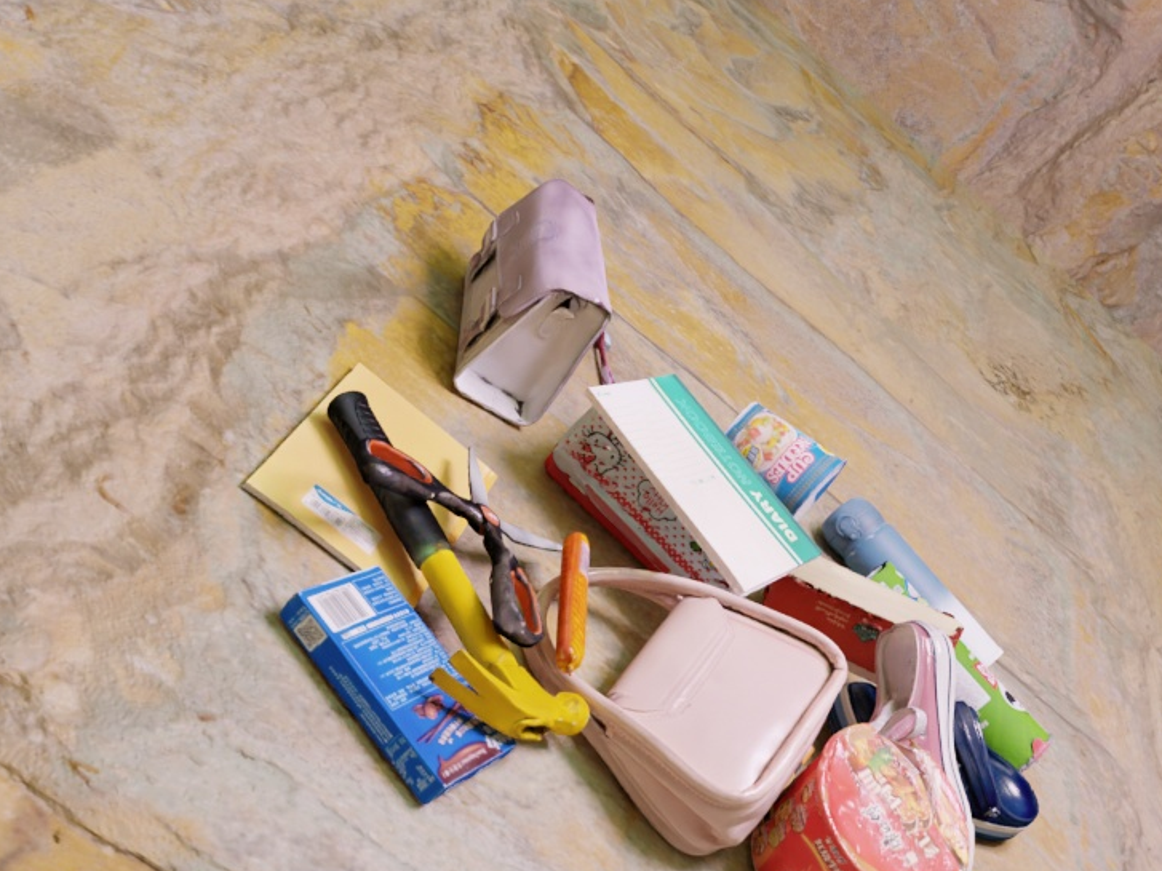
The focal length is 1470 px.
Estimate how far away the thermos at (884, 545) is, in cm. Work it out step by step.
Edges: (839, 505), (987, 664)
True size parallel to the image plane ≈ 22.1 cm
Size in pixels = √((987 - 839)² + (664 - 505)²) = 217 px
Distance from the camera = focal length · true size / size in pixels = 1470 · 22.1 / 217 = 149.7 cm
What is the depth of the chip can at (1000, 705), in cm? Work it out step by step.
Edges: (877, 568), (1036, 762)
True size parallel to the image plane ≈ 24.3 cm
Size in pixels = √((1036 - 877)² + (762 - 568)²) = 251 px
Distance from the camera = focal length · true size / size in pixels = 1470 · 24.3 / 251 = 142.3 cm
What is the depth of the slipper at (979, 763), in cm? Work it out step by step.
Edges: (850, 682), (1035, 819)
True size parallel to the image plane ≈ 20.3 cm
Size in pixels = √((1035 - 850)² + (819 - 682)²) = 230 px
Distance from the camera = focal length · true size / size in pixels = 1470 · 20.3 / 230 = 129.7 cm
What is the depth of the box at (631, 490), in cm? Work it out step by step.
Edges: (586, 411), (726, 588)
True size parallel to the image plane ≈ 19.3 cm
Size in pixels = √((726 - 586)² + (588 - 411)²) = 226 px
Distance from the camera = focal length · true size / size in pixels = 1470 · 19.3 / 226 = 125.5 cm
